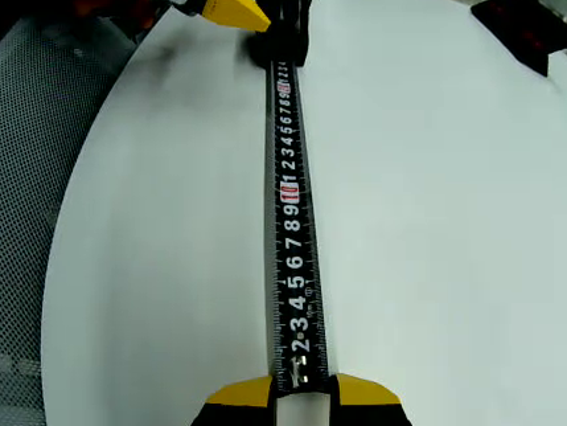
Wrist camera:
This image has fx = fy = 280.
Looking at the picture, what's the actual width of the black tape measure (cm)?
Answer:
2.4
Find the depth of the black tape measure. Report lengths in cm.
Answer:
11.0
